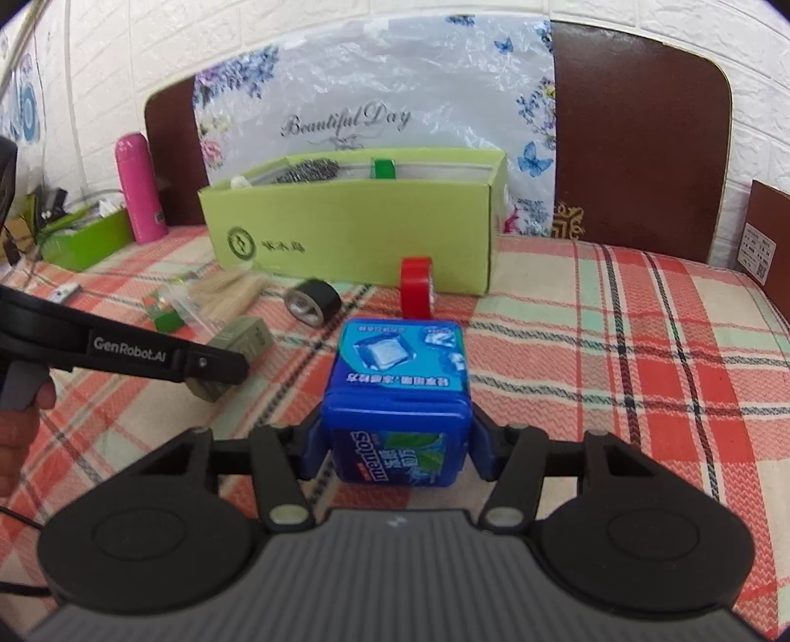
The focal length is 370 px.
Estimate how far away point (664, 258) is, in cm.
31.1
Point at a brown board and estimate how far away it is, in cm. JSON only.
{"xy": [643, 110], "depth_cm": 26.4}
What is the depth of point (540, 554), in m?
0.05
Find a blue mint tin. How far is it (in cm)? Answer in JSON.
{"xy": [396, 409], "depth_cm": 11.0}
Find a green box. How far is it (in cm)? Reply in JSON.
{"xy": [352, 226], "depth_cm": 27.6}
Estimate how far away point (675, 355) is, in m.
0.20
